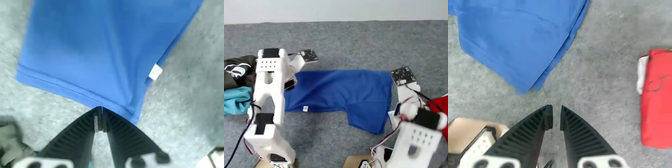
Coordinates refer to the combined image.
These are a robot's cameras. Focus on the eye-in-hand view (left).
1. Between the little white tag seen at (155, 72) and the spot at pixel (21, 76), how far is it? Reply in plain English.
Best guess: 150 millimeters.
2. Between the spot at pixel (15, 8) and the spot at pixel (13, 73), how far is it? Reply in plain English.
Best guess: 70 millimeters.
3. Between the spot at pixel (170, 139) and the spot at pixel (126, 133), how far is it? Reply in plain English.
Best guess: 147 millimeters.
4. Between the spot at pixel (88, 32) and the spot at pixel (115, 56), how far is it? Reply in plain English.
Best guess: 37 millimeters.
